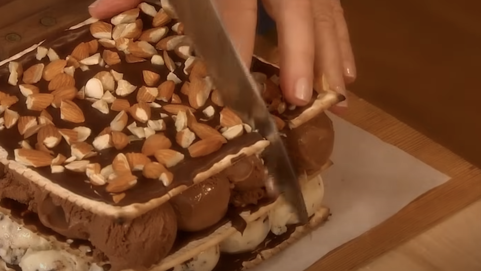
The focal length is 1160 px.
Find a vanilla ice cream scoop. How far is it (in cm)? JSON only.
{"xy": [246, 237], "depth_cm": 88.7}
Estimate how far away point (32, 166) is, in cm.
77.4
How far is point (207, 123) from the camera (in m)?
0.812
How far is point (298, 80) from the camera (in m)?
0.838
